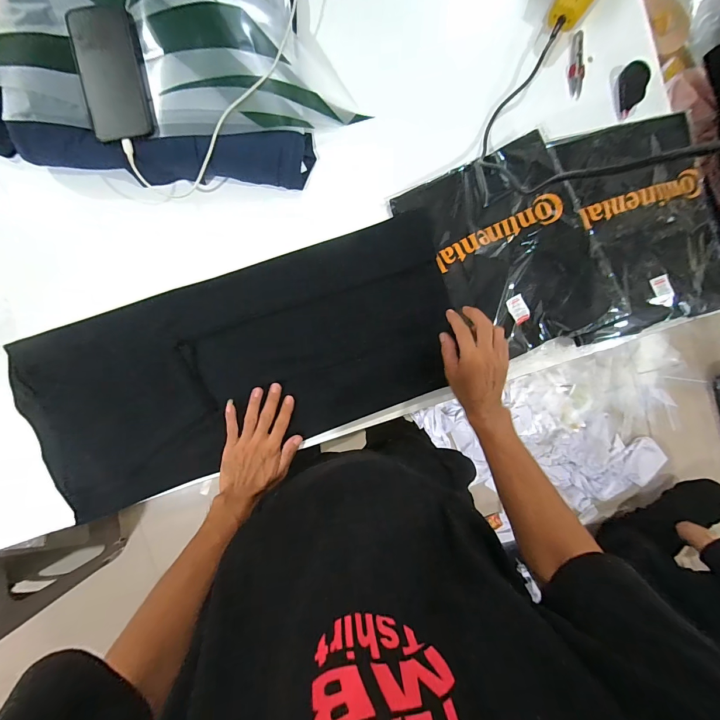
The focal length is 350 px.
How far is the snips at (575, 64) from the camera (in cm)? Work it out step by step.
Edge pixels: (581, 30), (572, 98)
Physical size across the view ~ 11.8 cm
Size in the image = sqrt((581 - 572)**2 + (98 - 30)**2) = 69 px
Depth = focal length * physical size / size in the image = 350 * 11.8 / 69 = 59.9 cm
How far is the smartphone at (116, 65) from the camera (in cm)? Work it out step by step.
Edge pixels: (96, 5), (128, 139)
Physical size across the view ~ 18.6 cm
Size in the image = sqrt((128 - 96)**2 + (139 - 5)**2) = 138 px
Depth = focal length * physical size / size in the image = 350 * 18.6 / 138 = 47.2 cm
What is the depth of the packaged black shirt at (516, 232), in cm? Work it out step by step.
Edge pixels: (489, 155), (582, 343)
Physical size across the view ~ 34.3 cm
Size in the image = sqrt((582 - 489)**2 + (343 - 155)**2) = 210 px
Depth = focal length * physical size / size in the image = 350 * 34.3 / 210 = 57.2 cm
